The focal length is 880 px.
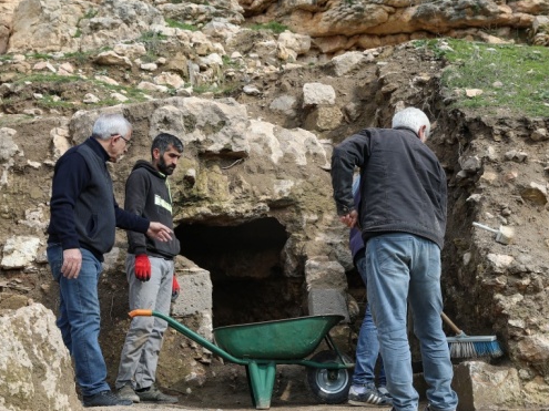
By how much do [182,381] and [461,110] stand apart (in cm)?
308

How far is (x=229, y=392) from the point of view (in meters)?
6.52

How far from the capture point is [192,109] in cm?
742

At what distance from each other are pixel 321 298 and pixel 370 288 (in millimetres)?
2174

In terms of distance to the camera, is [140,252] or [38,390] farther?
[140,252]

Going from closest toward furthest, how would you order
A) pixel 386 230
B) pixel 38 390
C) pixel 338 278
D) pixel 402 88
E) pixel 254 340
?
pixel 38 390
pixel 386 230
pixel 254 340
pixel 338 278
pixel 402 88

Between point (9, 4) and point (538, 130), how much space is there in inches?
410

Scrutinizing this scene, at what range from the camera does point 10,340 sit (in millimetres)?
3826

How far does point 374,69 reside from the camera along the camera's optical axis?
9026 mm

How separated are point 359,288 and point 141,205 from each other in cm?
222

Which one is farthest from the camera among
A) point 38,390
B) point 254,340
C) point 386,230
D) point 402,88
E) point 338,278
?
point 402,88

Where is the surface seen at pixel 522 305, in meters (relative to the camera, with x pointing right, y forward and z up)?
(1.57, 5.65, -0.63)

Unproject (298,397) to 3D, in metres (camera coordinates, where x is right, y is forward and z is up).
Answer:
(0.18, 6.41, -1.39)

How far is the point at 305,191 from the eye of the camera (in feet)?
24.3

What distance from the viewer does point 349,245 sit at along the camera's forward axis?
6.57 m

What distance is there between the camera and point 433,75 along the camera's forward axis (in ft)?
27.2

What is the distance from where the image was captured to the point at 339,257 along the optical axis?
715cm

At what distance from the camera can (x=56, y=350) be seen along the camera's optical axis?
13.3ft

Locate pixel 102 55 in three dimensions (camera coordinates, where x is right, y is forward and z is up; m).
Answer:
(-2.09, 10.64, 1.82)

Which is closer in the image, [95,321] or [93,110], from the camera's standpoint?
[95,321]

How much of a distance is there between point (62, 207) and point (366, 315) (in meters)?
2.15

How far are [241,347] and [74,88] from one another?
4821 millimetres

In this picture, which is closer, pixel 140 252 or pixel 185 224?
pixel 140 252
